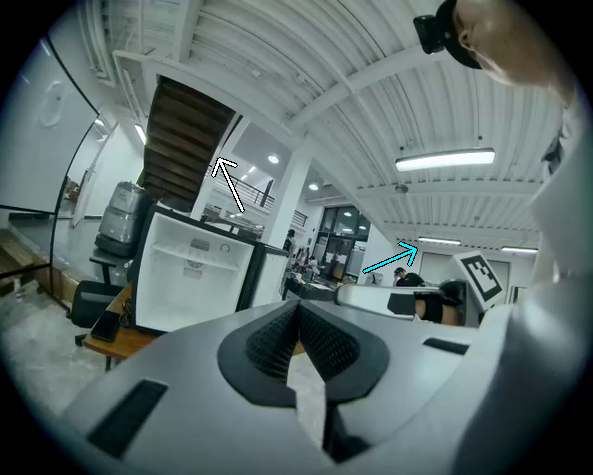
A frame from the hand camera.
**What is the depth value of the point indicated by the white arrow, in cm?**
I'd estimate 131 cm.

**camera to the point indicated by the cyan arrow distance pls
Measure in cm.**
About 397 cm.

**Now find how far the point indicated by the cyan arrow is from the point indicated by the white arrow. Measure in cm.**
About 576 cm.

